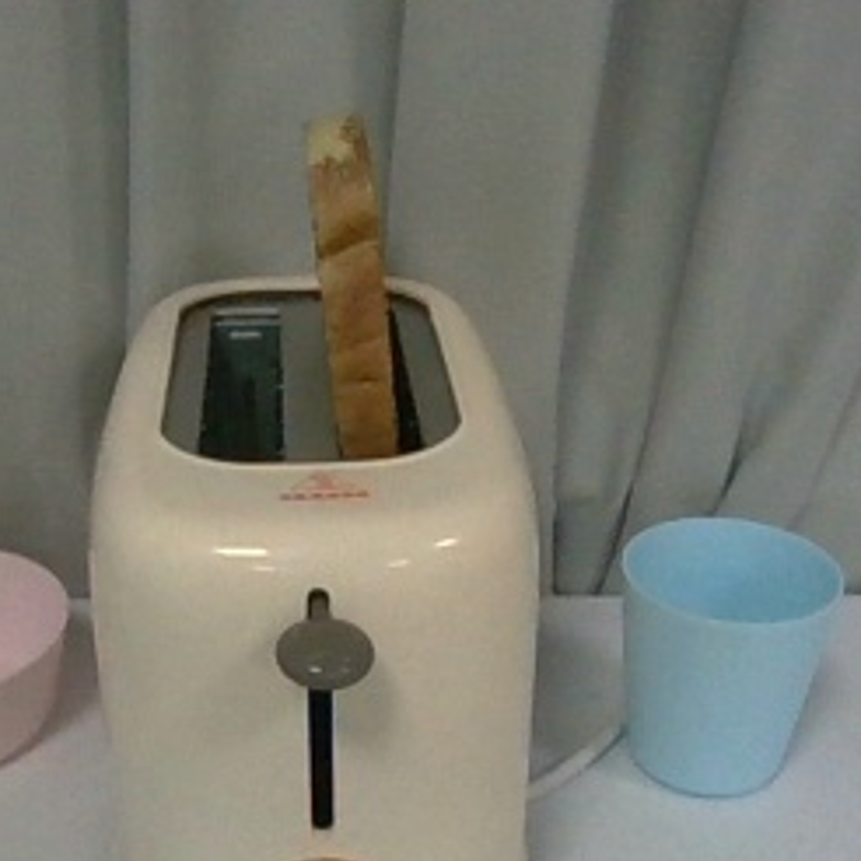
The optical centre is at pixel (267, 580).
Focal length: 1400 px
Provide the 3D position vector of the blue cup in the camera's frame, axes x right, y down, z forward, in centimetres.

(14.9, 4.2, 48.2)

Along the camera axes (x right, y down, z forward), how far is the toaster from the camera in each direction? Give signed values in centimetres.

(1.2, 0.9, 35.0)

